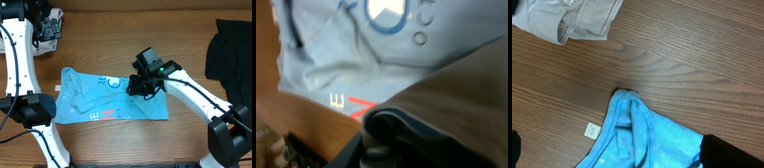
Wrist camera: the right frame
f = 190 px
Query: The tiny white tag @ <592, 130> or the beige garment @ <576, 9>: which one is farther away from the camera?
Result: tiny white tag
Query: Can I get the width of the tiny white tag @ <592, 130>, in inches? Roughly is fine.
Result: 1
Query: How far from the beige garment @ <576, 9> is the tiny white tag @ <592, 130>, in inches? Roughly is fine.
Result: 8
